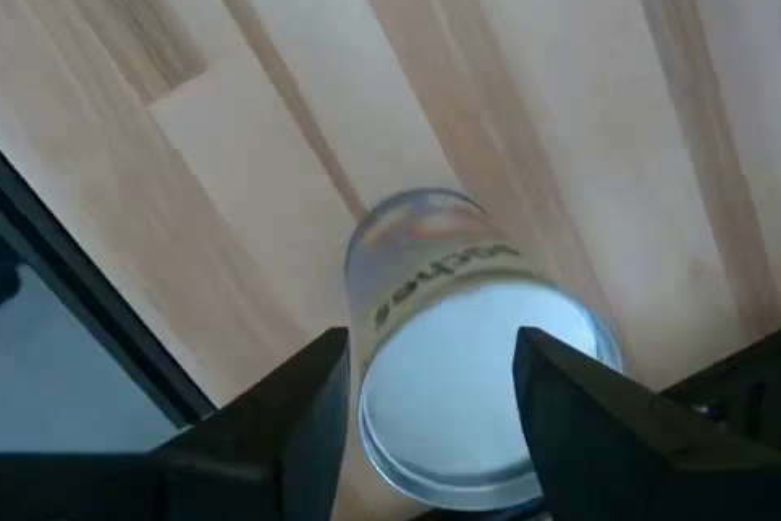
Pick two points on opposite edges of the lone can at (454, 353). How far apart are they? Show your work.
Physical span: about 5.9 cm
Endpoints: (365, 450), (532, 270)
Span in pixels = sqrt((532 - 365)^2 + (450 - 270)^2) = 246 px
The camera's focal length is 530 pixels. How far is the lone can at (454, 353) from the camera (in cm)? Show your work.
Distance from the camera = focal length * physical span / span in pixels = 530 * 5.9 / 246 = 12.7 cm
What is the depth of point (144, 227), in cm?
20.5
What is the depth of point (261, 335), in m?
0.225
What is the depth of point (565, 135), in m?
0.208
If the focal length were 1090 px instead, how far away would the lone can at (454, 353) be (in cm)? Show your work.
Distance from the camera = focal length * physical span / span in pixels = 1090 * 5.9 / 246 = 26.1 cm
